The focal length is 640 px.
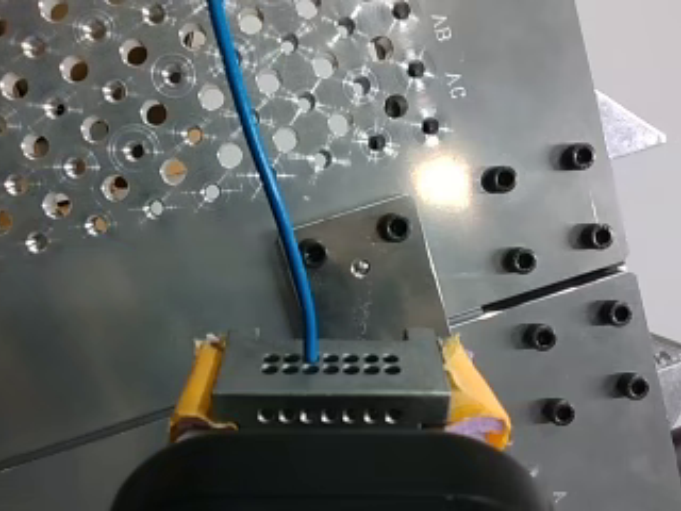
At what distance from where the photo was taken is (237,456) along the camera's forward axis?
0.080m

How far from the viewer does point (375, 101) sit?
8.84 inches

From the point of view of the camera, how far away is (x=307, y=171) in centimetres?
22.3

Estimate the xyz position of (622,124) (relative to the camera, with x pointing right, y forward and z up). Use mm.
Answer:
(109, 255, 51)

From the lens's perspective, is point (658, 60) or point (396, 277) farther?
point (658, 60)

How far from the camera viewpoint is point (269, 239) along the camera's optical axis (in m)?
0.224

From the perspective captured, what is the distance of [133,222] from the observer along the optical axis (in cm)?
21.6

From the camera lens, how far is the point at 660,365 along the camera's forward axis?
0.892ft

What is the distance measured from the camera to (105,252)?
0.216 metres

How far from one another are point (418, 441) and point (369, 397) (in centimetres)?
2.5

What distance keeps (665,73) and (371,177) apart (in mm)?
132

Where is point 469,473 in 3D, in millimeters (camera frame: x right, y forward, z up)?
(16, 78, -27)

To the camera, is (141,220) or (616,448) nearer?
(141,220)

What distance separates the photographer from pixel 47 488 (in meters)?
0.220

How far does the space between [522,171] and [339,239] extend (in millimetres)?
72

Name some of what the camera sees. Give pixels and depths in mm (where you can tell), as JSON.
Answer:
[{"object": "cable", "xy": [275, 192]}, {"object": "black connector", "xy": [333, 388], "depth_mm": 108}]

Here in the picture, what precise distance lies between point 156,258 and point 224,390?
0.394 feet

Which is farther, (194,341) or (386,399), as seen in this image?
(194,341)
